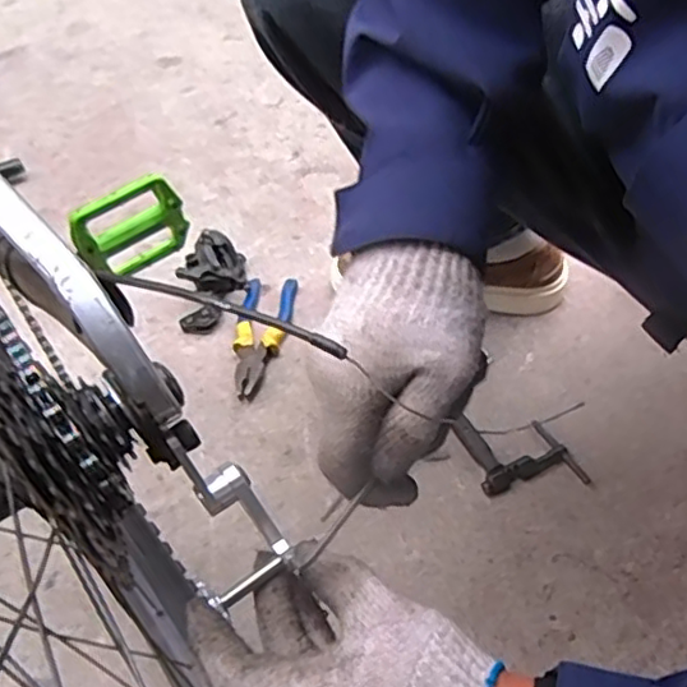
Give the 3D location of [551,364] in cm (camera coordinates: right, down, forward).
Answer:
(23.4, 2.6, 80.6)

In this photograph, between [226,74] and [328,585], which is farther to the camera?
[226,74]

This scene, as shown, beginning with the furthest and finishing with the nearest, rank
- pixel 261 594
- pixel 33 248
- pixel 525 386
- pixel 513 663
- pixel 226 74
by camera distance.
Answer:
pixel 226 74 > pixel 525 386 > pixel 513 663 > pixel 261 594 > pixel 33 248

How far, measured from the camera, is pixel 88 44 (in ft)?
4.884

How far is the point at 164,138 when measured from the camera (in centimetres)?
125.6

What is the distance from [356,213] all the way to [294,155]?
32.75 inches

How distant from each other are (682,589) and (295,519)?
367 millimetres

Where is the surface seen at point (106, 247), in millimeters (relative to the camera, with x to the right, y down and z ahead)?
(-208, -80, 705)

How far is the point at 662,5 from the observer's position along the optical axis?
9.23 inches

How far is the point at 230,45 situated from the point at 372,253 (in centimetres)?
119.7

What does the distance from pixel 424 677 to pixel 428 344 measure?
0.164 m

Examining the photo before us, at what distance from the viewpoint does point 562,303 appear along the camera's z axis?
867 millimetres

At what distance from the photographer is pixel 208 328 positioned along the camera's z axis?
908 millimetres

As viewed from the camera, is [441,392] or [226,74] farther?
[226,74]

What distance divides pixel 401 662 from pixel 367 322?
0.168m

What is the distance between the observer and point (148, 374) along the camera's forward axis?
13.57 inches

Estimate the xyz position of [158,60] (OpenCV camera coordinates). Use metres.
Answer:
(-0.313, -0.480, 1.424)

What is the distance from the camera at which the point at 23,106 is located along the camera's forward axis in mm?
1349

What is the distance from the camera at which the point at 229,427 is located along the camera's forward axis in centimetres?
79.7

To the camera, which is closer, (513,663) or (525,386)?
(513,663)

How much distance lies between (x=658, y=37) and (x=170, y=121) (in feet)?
3.753

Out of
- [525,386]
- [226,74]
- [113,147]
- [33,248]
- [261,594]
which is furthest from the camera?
[226,74]

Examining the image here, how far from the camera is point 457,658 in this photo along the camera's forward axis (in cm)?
34.7
